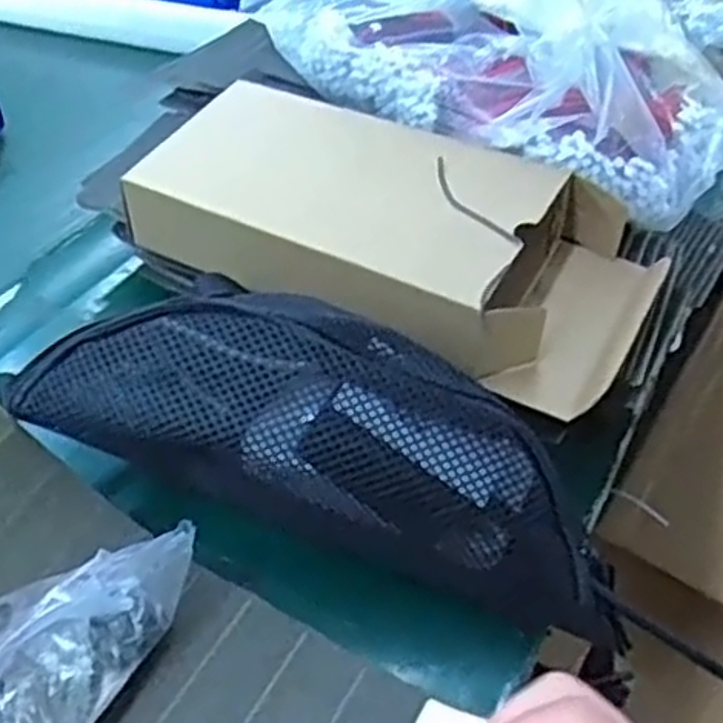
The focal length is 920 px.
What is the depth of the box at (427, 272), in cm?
54.4
